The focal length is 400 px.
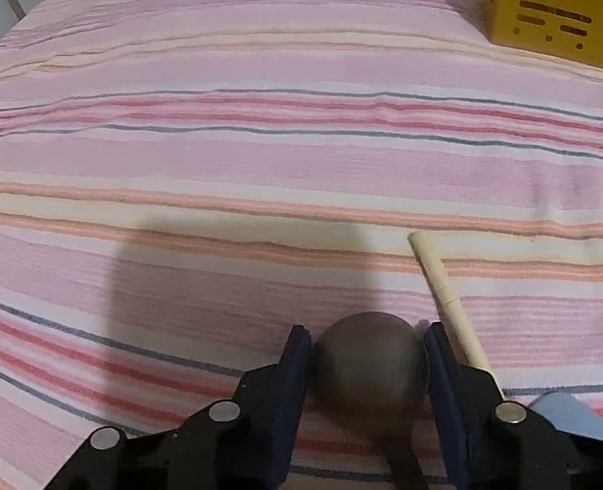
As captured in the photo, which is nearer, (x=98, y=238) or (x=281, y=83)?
(x=98, y=238)

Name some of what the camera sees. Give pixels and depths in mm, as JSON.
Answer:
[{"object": "dark metal spoon", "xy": [419, 489], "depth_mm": 94}, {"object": "pink striped tablecloth", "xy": [236, 163], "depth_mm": 171}]

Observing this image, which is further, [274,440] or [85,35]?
[85,35]

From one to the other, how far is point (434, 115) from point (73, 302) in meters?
0.177

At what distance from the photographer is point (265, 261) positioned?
0.143 m

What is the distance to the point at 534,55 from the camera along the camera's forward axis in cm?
19.9

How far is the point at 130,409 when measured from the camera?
0.386 feet

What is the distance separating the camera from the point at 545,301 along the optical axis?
0.119m

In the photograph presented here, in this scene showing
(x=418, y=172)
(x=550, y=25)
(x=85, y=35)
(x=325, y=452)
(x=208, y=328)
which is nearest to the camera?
(x=325, y=452)

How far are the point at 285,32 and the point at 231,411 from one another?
22.6cm

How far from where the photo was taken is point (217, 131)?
18.3 centimetres

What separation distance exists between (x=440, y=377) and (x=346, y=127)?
0.122 m

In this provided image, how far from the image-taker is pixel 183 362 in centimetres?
12.6

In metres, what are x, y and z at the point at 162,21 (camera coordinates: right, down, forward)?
(-0.114, -0.170, 0.266)

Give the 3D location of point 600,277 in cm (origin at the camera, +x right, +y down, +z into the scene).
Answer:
(10.9, 1.3, 11.9)

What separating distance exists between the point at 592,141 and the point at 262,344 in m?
0.175

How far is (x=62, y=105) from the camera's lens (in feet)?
0.725

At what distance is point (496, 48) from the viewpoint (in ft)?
0.673
